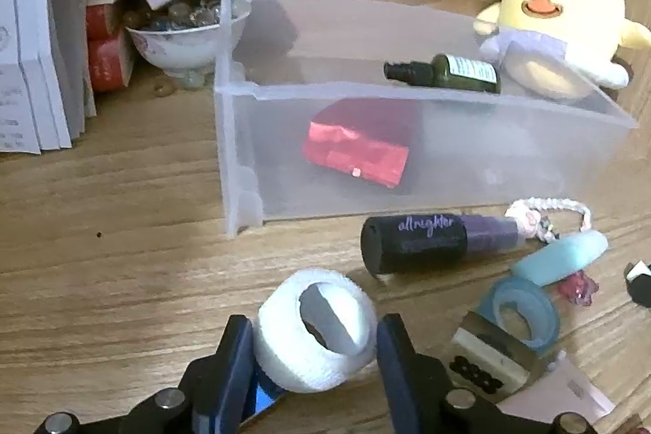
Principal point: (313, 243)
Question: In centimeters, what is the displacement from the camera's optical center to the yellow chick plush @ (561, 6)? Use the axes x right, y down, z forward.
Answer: (24.3, -22.0, 27.5)

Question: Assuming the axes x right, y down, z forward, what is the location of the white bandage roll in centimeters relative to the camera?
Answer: (0.3, 2.2, 12.1)

